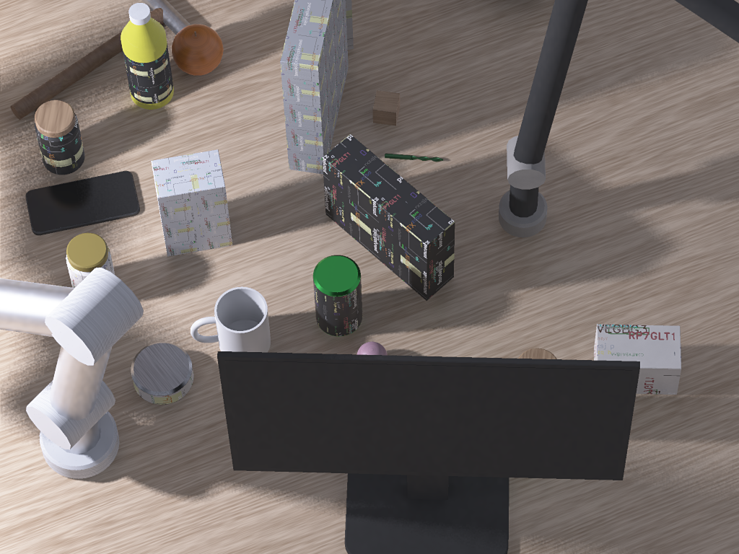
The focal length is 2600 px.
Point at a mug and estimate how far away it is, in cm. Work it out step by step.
Position in the image: (238, 322)
Edge pixels: (200, 319), (268, 319)
Size in pixels = 268 - 200 = 68 px
Physical size ~ 9.5 cm
Distance from the camera = focal length * physical size / size in pixels = 2600 * 9.5 / 68 = 363.2 cm
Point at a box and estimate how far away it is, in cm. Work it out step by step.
Position in the image: (646, 349)
Edge pixels: (594, 358), (680, 360)
Size in pixels = sqrt((680 - 594)**2 + (360 - 358)**2) = 86 px
Physical size ~ 11.8 cm
Distance from the camera = focal length * physical size / size in pixels = 2600 * 11.8 / 86 = 356.7 cm
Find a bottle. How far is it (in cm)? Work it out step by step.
Position in the image: (146, 59)
Edge pixels: (124, 59), (168, 52)
Size in pixels = sqrt((168 - 124)**2 + (59 - 52)**2) = 45 px
Physical size ~ 6.5 cm
Distance from the camera = focal length * physical size / size in pixels = 2600 * 6.5 / 45 = 375.6 cm
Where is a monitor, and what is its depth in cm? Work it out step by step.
Position in the image: (428, 436)
Edge pixels: (231, 451), (624, 460)
Size in pixels = sqrt((624 - 231)**2 + (460 - 451)**2) = 393 px
Physical size ~ 51.2 cm
Distance from the camera = focal length * physical size / size in pixels = 2600 * 51.2 / 393 = 338.7 cm
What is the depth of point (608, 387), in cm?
319.2
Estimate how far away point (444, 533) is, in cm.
348.9
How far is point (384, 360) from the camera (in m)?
3.16
